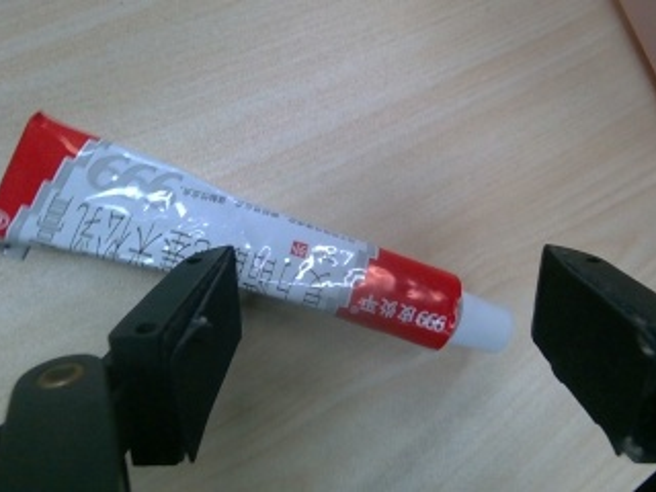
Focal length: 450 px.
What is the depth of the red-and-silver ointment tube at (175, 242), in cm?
10.8
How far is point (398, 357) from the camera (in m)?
0.131
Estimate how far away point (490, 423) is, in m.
0.137
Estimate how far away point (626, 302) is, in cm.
7.3
